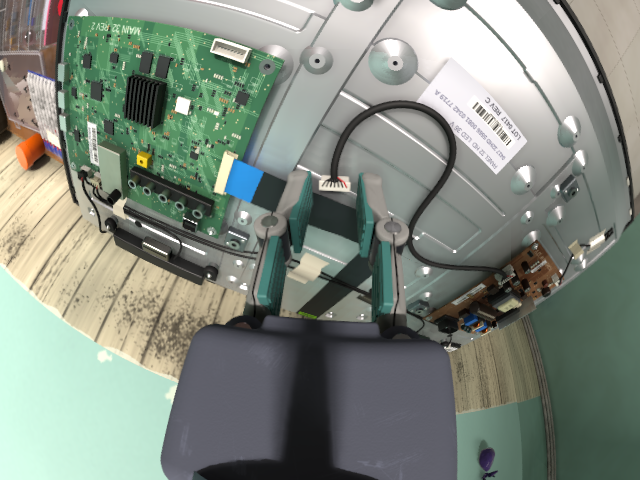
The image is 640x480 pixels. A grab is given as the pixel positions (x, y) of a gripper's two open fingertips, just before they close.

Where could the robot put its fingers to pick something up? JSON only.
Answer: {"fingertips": [[231, 257], [244, 212]]}

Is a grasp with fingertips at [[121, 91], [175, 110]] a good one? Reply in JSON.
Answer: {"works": true}

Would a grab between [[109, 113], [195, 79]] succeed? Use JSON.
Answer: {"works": true}

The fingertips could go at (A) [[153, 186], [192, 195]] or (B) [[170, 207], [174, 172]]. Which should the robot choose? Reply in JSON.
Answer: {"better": "B", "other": "too_narrow"}

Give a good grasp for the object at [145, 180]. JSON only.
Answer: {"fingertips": [[169, 207], [171, 172]]}

